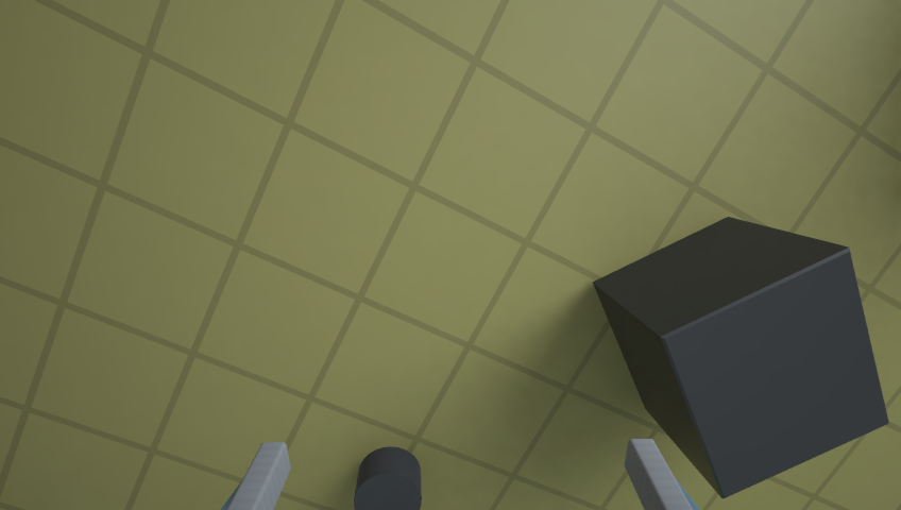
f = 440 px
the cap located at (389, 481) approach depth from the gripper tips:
5.0cm
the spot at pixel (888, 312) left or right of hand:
right
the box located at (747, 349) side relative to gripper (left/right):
right
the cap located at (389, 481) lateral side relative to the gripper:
left
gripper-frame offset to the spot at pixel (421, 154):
1.3cm to the left, 6.5cm up and 8.2cm forward
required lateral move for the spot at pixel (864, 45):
right
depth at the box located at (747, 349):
13.9cm
